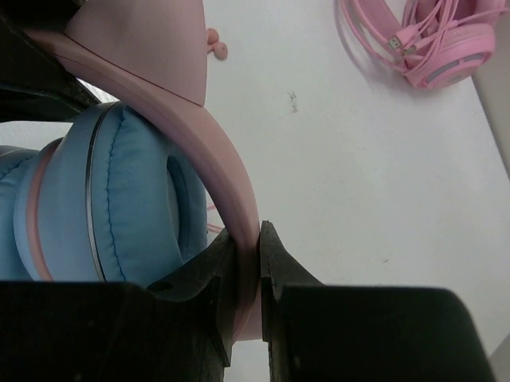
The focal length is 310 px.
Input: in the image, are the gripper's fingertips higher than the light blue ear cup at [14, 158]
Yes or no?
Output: No.
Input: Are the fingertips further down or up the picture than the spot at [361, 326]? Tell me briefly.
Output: The fingertips are further up in the picture.
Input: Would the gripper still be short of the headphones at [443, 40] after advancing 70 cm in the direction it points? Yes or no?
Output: no
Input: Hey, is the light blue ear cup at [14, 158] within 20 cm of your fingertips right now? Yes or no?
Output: yes
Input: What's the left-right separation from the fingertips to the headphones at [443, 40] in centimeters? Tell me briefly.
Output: 21.9 cm right to line up with the headphones at [443, 40].
